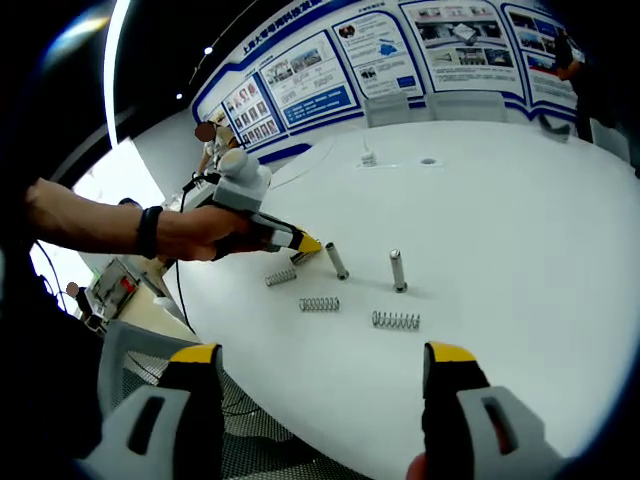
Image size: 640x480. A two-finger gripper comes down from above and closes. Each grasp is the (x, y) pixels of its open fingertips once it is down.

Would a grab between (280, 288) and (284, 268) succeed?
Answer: Yes

